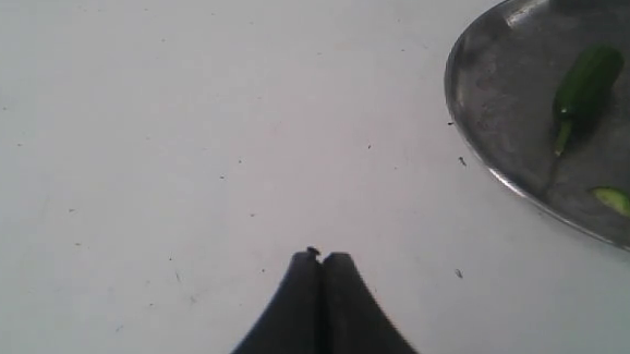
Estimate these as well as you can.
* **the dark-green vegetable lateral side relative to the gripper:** right
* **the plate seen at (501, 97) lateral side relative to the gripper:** right
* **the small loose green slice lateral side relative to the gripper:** right
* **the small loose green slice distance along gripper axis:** 14.3 centimetres
